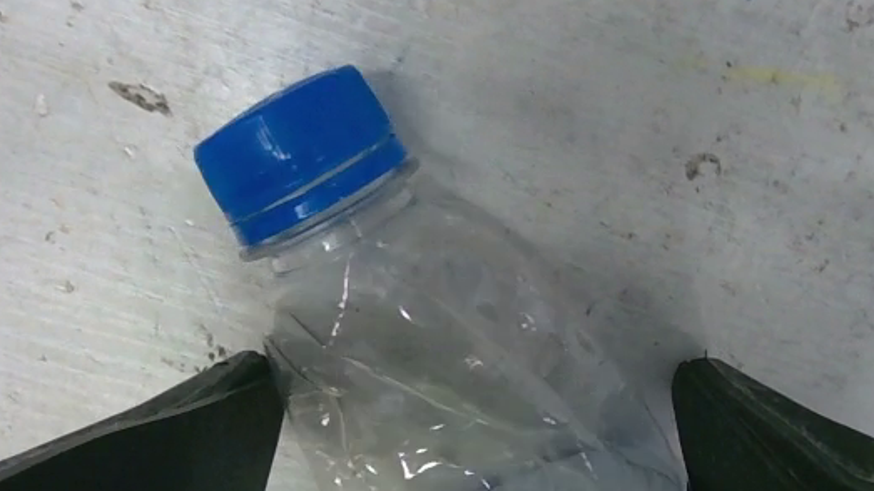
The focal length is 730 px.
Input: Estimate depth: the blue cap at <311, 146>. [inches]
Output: 4.3in.
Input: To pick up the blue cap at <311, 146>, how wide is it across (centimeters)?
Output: I'd estimate 1.9cm.
